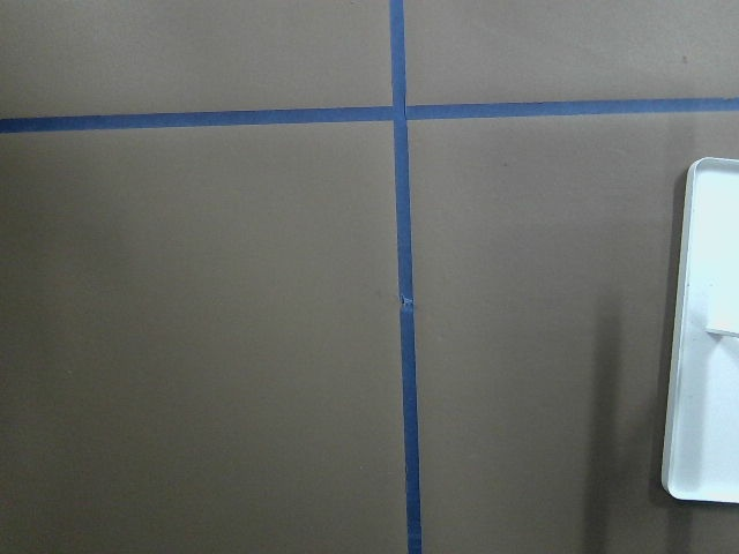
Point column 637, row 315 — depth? ~382 mm
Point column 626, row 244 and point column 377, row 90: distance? ~207 mm
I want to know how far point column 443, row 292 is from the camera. ~379 mm
